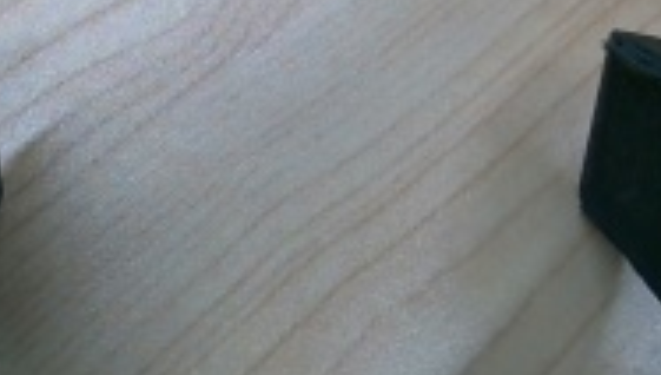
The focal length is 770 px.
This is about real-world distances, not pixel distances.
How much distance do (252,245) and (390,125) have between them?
0.98 inches

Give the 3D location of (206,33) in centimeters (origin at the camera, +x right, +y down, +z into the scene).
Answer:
(-1.8, -2.2, 10.6)

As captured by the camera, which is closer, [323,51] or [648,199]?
[648,199]

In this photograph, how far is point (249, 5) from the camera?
108 millimetres

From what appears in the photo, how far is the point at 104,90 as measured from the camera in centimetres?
10.1

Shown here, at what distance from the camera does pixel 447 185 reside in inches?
4.08

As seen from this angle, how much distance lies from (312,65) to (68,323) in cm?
4.7

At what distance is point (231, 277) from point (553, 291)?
0.040 m

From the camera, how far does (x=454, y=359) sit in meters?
0.097

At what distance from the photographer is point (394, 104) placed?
10.6cm

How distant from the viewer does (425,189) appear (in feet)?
0.338

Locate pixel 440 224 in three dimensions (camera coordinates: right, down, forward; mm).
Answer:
(14, 4, 102)

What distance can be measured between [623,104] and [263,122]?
0.144 feet

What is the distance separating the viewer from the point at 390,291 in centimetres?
9.8

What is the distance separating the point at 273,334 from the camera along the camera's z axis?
95 millimetres

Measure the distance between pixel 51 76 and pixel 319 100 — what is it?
37mm

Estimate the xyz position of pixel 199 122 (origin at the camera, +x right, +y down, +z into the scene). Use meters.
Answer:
(-0.018, -0.009, 0.102)

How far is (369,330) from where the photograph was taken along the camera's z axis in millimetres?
96

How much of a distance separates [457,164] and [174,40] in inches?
1.66
